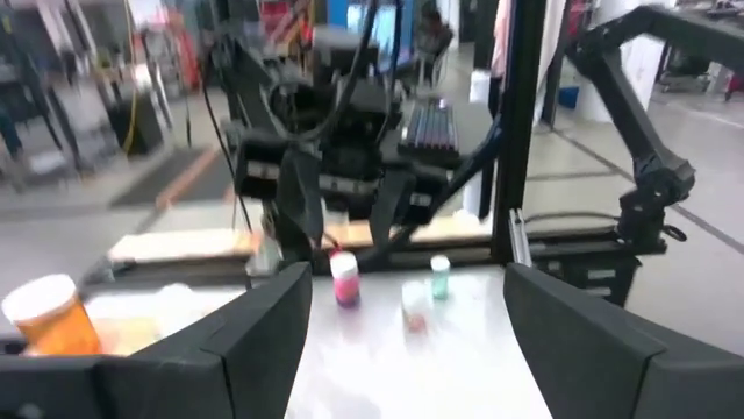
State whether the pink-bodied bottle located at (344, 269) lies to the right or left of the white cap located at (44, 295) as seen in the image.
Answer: right
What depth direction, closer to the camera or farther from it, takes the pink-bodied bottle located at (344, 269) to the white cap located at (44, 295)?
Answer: closer
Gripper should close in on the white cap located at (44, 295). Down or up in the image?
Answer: down
